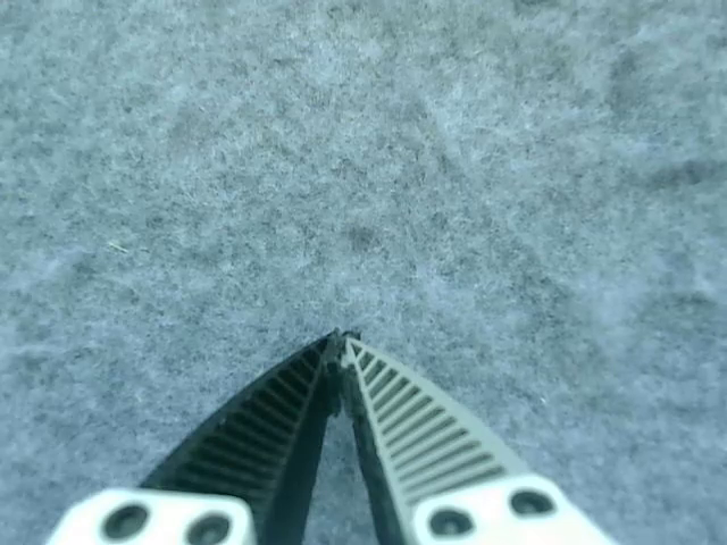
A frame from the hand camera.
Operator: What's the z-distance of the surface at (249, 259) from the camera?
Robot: 13.9 centimetres
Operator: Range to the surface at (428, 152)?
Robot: 14.1 centimetres
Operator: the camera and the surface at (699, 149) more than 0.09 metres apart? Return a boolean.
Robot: true
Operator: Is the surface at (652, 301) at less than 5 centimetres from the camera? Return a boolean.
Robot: false
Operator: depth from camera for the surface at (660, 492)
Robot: 13.0 centimetres
